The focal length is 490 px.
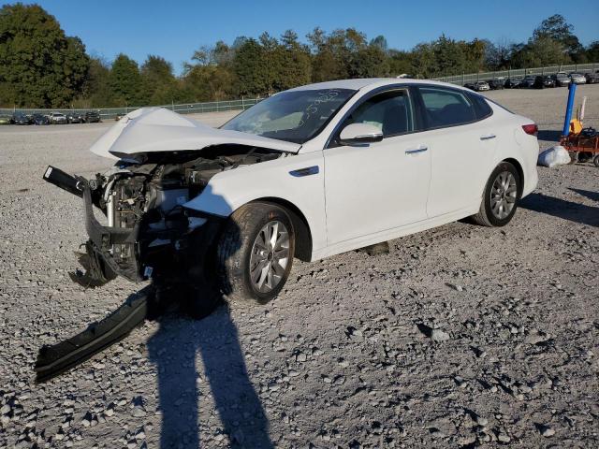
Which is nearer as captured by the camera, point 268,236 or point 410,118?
point 268,236

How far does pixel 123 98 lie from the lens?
228 ft

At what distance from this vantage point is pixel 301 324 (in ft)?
12.1

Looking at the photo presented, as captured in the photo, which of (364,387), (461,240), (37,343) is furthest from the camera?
(461,240)

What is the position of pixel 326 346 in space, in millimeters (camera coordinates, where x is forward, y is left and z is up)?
(3344, -180, -826)

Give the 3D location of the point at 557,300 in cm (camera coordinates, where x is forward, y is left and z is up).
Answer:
(388, -202, -60)

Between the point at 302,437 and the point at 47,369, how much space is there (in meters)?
1.64

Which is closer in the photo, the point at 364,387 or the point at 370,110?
the point at 364,387

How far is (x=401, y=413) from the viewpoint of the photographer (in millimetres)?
2629

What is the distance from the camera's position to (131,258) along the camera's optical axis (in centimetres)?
363

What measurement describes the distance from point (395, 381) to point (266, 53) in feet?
240

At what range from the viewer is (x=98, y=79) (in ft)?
245

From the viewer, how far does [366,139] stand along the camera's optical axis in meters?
4.04

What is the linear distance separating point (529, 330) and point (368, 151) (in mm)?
1934

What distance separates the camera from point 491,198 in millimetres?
5578

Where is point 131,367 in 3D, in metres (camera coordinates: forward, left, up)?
(3.18, 1.08, -0.92)

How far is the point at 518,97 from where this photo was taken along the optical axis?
126 ft

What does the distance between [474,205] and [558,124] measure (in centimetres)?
1322

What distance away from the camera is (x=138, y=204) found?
13.1 feet

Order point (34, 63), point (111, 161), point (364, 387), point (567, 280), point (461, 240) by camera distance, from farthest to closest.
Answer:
point (34, 63) → point (111, 161) → point (461, 240) → point (567, 280) → point (364, 387)

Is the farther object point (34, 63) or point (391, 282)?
point (34, 63)

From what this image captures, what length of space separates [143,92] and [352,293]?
72.9m

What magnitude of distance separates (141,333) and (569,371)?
2850 mm
